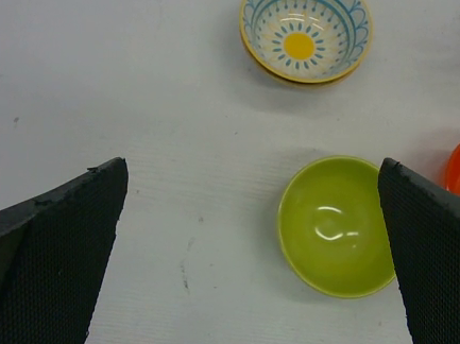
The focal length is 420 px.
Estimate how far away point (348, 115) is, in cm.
42.0
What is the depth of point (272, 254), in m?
0.37
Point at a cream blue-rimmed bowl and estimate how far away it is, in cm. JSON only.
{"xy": [305, 26], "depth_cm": 42.2}
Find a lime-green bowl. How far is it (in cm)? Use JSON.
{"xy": [334, 239], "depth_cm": 36.4}
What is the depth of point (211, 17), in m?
0.43
